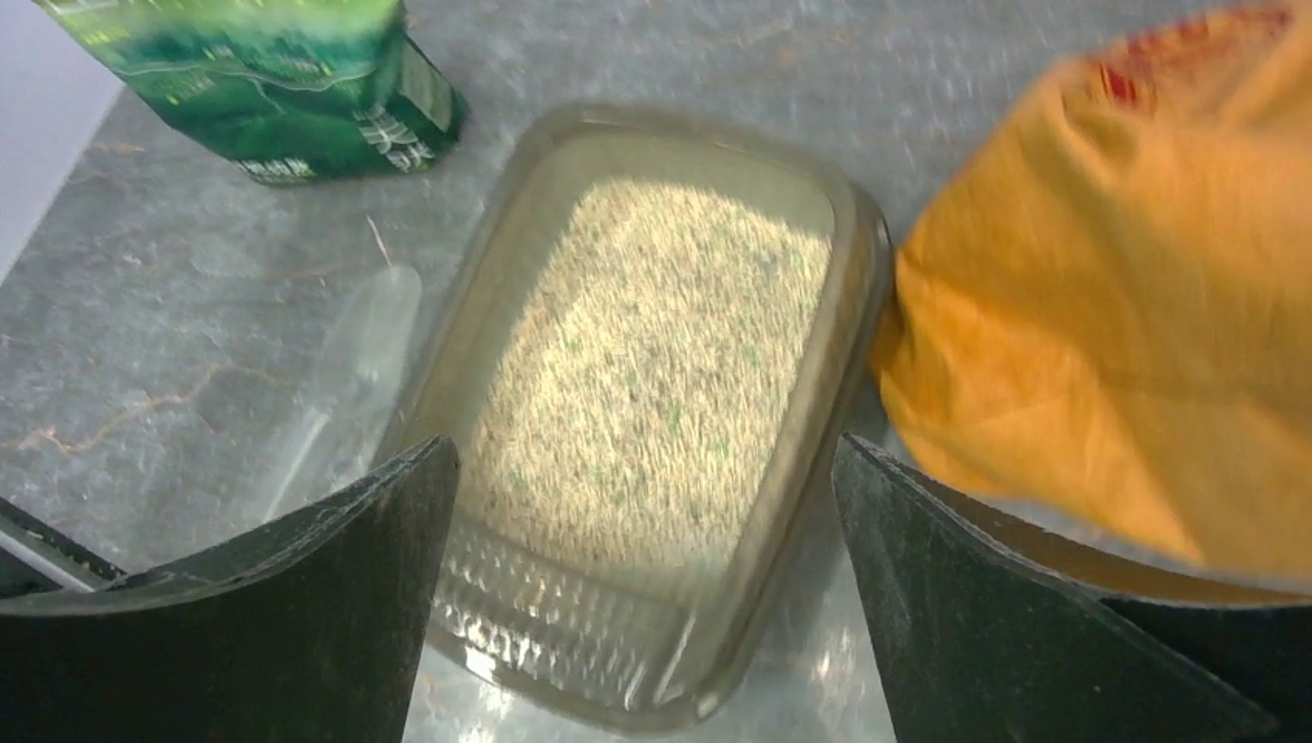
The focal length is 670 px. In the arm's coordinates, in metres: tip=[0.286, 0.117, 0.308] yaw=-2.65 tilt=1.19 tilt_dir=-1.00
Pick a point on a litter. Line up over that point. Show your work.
Litter: pixel (650, 373)
Where the gripper would land: (743, 534)
Offset right in the image ≈ -0.057 m
Offset up in the image ≈ 0.109 m
Image right, in the arm's axes = (cos(yaw), sin(yaw)) = (cos(-2.65), sin(-2.65)) = (-0.882, -0.472)
Image up, in the arm's axes = (-sin(yaw), cos(yaw)) = (0.472, -0.882)
Move = offset right · image right + offset up · image up = -0.057 · (-0.882, -0.472) + 0.109 · (0.472, -0.882) = (0.102, -0.069) m
Goal = tip + move = (0.286, 0.117) + (0.102, -0.069) = (0.388, 0.048) m
Length of the move = √(0.102² + (-0.069)²) = 0.123 m
Lined up before the move (within 0.02 m)? 0.123 ≥ 0.02, so no
